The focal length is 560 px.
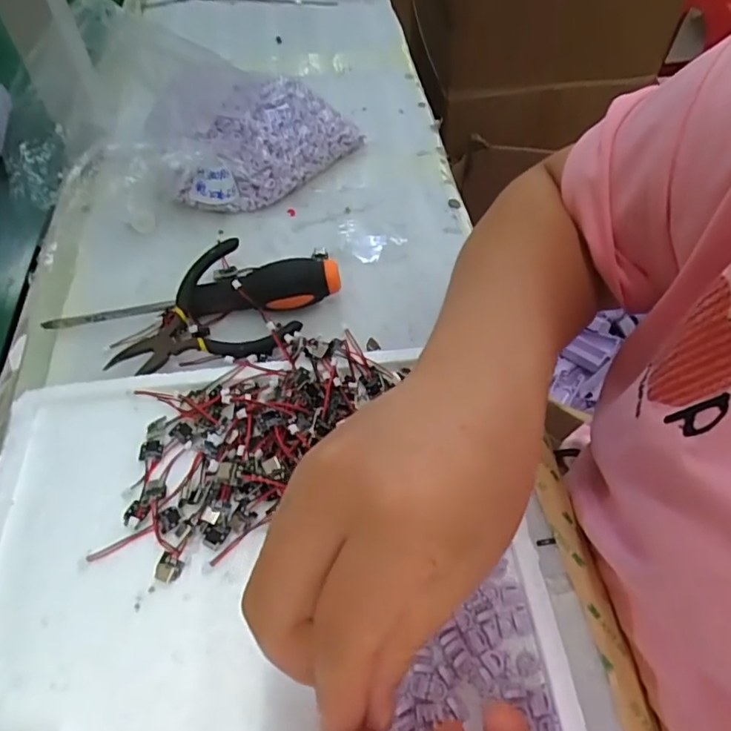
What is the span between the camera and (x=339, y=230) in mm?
436

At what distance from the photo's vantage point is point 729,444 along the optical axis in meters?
0.18

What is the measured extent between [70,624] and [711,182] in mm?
338

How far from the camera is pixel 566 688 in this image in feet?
0.77

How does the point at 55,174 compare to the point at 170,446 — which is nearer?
the point at 170,446

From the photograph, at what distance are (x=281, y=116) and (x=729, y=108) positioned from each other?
32.8 centimetres

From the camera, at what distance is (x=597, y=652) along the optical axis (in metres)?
0.26

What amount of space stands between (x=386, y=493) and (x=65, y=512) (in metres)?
0.22

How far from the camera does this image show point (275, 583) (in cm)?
16.5

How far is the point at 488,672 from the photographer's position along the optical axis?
0.794ft

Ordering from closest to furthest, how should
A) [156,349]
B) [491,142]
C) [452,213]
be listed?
[156,349] < [452,213] < [491,142]

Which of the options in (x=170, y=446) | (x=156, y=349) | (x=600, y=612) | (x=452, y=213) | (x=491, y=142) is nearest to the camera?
(x=600, y=612)

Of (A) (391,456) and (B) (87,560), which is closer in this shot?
(A) (391,456)

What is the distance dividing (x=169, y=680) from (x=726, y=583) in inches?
8.81

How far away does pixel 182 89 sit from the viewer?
0.41 metres

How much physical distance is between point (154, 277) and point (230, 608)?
0.25 metres

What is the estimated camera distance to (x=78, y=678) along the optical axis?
24.8cm

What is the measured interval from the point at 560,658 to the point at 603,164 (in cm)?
23.1

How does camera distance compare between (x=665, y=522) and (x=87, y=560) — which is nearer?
(x=665, y=522)

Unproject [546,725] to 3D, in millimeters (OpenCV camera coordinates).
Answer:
(74, 148, 230)

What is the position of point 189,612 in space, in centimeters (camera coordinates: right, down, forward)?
(-8.2, 11.5, 26.3)

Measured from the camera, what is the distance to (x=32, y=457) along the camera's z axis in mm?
308

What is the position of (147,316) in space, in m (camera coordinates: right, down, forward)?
(-0.148, -0.033, 0.379)
